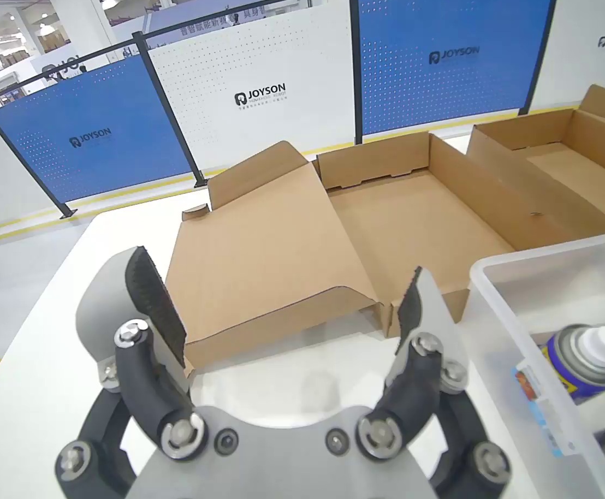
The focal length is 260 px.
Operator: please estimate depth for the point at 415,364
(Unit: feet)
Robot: Along the camera's viewing axis, the point at 415,364 is 0.3 ft out.
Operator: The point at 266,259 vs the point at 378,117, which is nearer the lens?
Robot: Between the point at 266,259 and the point at 378,117, the lens is nearest to the point at 266,259.
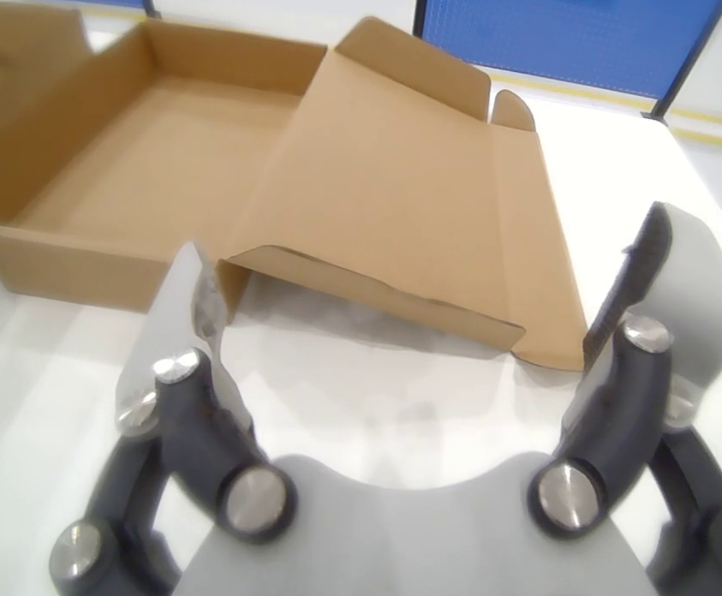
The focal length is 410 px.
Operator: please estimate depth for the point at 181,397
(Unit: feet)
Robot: Along the camera's viewing axis, the point at 181,397 is 0.3 ft out.
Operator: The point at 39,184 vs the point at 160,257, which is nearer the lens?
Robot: Between the point at 39,184 and the point at 160,257, the lens is nearest to the point at 160,257.
